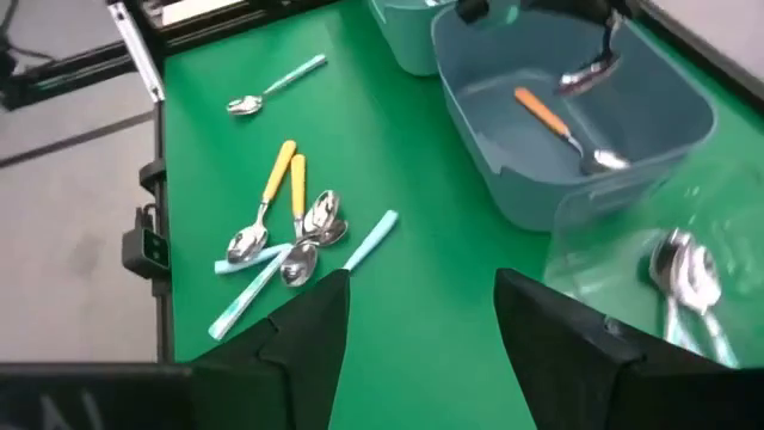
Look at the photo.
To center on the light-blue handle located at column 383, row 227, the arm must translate left.
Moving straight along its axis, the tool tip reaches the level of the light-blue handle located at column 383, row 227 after 31 cm.
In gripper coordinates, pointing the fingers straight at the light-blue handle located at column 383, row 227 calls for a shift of 1 cm to the left and 11 cm down.
